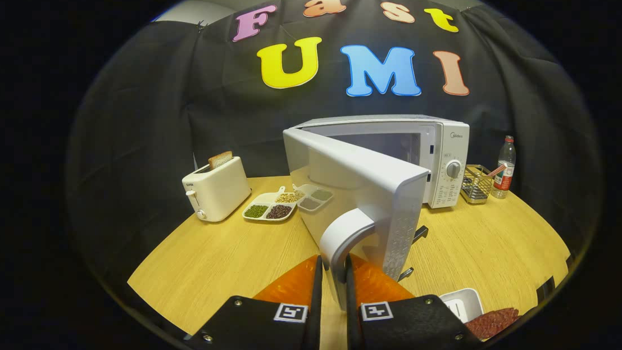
Query: Which has the larger distance to the camera, the spot at <245, 68> or the spot at <400, 180>?
Result: the spot at <245, 68>
Query: Which has the larger distance to the camera, the spot at <475, 213> or the spot at <443, 95>?
Result: the spot at <443, 95>
Query: Which has the larger distance to the camera, the spot at <417, 98> or the spot at <243, 139>?
Result: the spot at <243, 139>
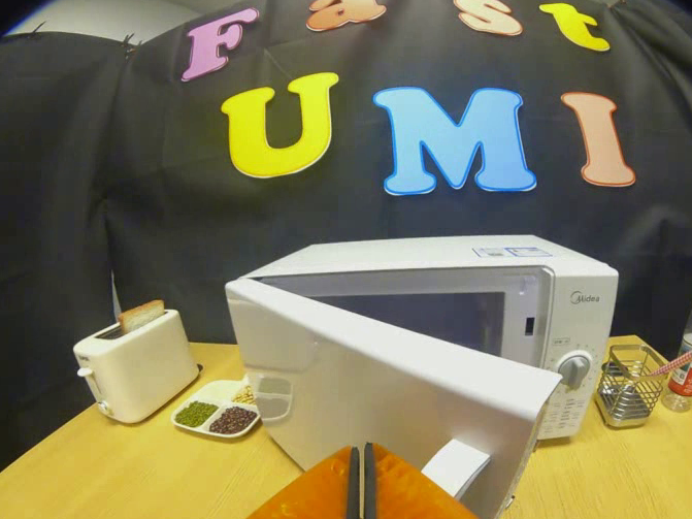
Query: Which has the larger distance to the camera, the spot at <157, 160> or the spot at <527, 302>?
Result: the spot at <157, 160>
Query: Which has the larger distance to the camera, the spot at <521, 509> or the spot at <453, 195>?
Result: the spot at <453, 195>
Query: Which has the larger distance to the camera, the spot at <252, 404> or the spot at <197, 295>?
Result: the spot at <197, 295>
